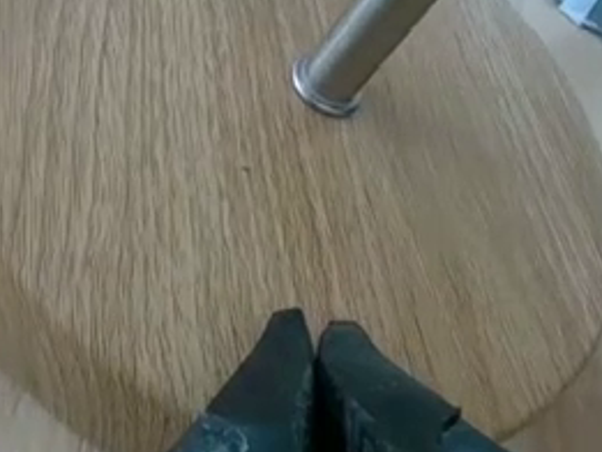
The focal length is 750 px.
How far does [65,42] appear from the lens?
0.14m

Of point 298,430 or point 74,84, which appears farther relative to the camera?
point 74,84

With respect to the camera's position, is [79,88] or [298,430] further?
[79,88]

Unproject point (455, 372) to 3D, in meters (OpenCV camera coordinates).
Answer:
(0.029, 0.028, 0.143)

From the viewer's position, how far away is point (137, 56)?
0.485 feet

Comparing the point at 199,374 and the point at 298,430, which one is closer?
the point at 298,430

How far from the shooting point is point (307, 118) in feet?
0.52

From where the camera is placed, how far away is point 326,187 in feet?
0.50

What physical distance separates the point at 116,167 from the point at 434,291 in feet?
0.22

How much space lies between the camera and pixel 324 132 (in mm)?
158

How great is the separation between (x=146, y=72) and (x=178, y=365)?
0.06 metres

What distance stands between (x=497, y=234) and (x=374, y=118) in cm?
3.6

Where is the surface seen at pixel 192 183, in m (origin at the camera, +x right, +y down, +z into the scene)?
(-0.021, -0.008, 0.141)

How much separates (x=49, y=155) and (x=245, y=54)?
50 mm

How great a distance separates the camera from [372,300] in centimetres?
14.4

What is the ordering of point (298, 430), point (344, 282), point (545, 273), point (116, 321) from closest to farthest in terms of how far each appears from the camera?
point (298, 430) < point (116, 321) < point (344, 282) < point (545, 273)

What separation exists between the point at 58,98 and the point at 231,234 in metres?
0.04

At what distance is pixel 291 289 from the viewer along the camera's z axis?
138mm

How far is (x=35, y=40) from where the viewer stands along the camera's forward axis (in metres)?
0.14

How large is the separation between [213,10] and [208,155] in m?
0.04

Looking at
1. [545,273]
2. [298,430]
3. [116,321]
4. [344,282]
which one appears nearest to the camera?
[298,430]

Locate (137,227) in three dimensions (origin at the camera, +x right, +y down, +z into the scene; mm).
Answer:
(-30, 0, 132)

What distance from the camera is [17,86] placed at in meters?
0.13
